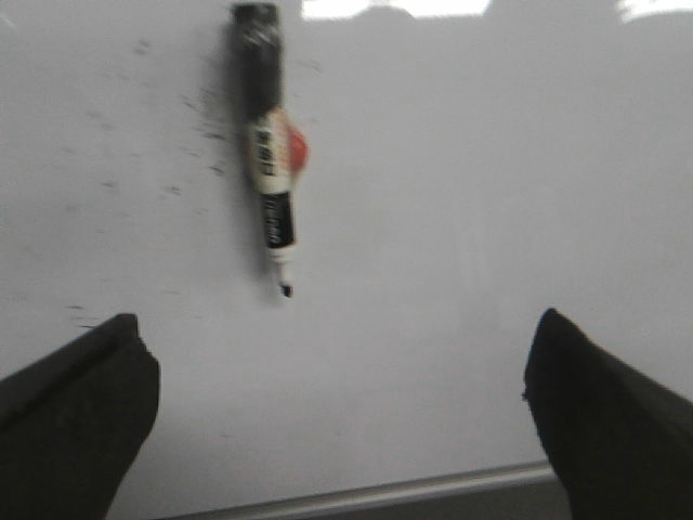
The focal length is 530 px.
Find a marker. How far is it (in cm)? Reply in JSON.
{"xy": [256, 35], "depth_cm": 21.8}
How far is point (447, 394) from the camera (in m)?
0.33
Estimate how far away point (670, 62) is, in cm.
27.4
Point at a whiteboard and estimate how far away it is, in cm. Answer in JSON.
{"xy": [496, 178], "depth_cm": 28.4}
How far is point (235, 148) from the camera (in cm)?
25.9
